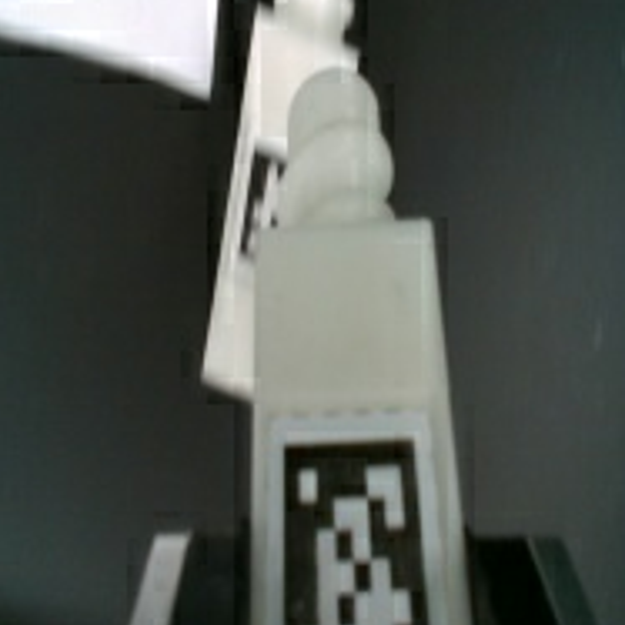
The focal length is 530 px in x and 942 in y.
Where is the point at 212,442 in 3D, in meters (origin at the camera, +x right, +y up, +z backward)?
(-0.033, -0.024, -0.176)

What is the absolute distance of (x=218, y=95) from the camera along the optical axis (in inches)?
6.94

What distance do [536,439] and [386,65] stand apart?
8.8cm

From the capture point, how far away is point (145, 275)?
0.175 m

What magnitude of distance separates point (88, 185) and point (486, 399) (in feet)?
0.454

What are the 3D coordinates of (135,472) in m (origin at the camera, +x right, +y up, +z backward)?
(-0.058, -0.029, -0.175)

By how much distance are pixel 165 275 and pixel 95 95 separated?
0.132 ft

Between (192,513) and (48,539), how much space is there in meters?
0.046

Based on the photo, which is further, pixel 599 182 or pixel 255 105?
pixel 599 182

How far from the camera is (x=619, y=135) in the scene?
18.1 cm

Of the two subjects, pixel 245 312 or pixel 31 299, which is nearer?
pixel 245 312

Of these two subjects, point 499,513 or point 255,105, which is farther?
point 499,513

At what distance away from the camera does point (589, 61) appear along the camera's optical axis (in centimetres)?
18.1

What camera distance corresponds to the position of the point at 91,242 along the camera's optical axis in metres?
0.175

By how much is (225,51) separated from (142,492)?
87 mm

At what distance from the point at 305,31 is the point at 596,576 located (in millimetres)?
140

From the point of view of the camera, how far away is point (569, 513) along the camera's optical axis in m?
0.180

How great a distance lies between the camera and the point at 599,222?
0.180 meters

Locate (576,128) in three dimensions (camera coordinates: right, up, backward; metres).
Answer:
(0.091, 0.036, -0.180)

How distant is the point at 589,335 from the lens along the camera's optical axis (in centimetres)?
18.0

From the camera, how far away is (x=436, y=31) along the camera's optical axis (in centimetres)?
17.9
